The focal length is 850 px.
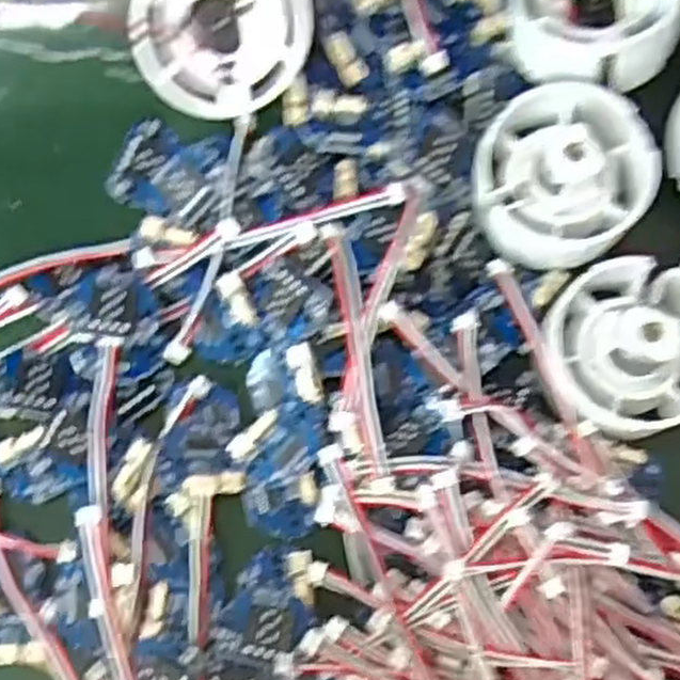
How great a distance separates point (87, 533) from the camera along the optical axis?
0.817ft

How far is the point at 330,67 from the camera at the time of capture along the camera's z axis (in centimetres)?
31.4

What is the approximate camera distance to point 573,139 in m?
0.27

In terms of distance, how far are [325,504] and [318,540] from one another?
14 mm

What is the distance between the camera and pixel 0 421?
0.885 ft

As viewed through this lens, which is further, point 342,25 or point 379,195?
point 342,25

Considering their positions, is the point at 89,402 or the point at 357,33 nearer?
the point at 89,402

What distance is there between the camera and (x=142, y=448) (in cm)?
26.1

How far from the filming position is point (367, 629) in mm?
239

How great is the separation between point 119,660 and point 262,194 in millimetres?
155

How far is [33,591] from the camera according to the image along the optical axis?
25.1 centimetres

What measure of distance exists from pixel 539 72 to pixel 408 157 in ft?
0.20

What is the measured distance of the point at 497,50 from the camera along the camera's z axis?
0.31 meters

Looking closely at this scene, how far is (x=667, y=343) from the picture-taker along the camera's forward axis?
10.08 inches

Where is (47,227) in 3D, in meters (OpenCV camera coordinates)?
(-0.100, -0.038, 0.295)

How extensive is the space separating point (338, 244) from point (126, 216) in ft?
0.25

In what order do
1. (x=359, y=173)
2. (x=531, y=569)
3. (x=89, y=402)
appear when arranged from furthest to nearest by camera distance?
1. (x=359, y=173)
2. (x=89, y=402)
3. (x=531, y=569)

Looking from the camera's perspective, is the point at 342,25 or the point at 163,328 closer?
the point at 163,328

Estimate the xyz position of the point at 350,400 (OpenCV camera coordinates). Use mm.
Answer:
(3, 19, 262)

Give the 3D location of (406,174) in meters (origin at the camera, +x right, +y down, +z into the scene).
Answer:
(0.021, -0.053, 0.282)

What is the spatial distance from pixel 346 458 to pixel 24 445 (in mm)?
102

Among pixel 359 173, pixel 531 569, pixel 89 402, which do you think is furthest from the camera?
pixel 359 173

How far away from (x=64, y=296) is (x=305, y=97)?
10.6 cm
